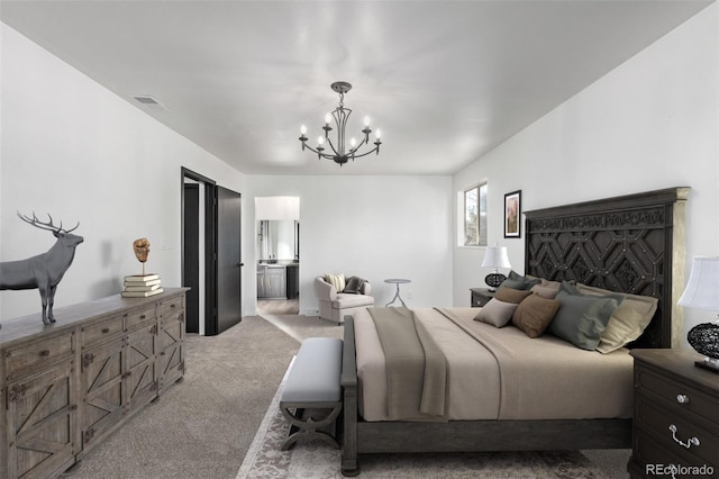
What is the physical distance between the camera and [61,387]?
83.6 inches

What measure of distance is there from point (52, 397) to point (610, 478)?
10.5ft

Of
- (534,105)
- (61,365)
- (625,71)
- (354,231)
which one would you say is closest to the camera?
(61,365)

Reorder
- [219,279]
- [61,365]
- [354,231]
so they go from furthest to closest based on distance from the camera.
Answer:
1. [354,231]
2. [219,279]
3. [61,365]

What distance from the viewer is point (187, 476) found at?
2.21 metres

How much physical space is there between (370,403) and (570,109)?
3027 mm

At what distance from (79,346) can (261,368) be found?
2.04 meters

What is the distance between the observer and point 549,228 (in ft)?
12.2

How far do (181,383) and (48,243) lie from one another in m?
1.78

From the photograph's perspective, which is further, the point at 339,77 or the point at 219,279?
the point at 219,279

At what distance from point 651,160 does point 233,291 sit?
5.60 metres

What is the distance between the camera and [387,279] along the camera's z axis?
7043 millimetres

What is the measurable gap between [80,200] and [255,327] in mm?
3656

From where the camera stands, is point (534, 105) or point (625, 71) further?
point (534, 105)

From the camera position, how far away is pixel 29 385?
1915 millimetres

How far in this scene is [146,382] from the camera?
3.02m

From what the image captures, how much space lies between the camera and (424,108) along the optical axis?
358 centimetres

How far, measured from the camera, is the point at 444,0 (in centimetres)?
197

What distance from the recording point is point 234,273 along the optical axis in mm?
6238

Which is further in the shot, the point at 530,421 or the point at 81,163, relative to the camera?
the point at 81,163

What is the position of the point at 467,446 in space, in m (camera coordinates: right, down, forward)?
(0.65, 1.25, 2.27)

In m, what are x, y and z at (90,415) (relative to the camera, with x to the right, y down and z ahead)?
(-1.70, 1.11, 2.37)

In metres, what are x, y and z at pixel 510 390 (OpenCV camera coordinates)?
(0.90, 0.90, 2.25)
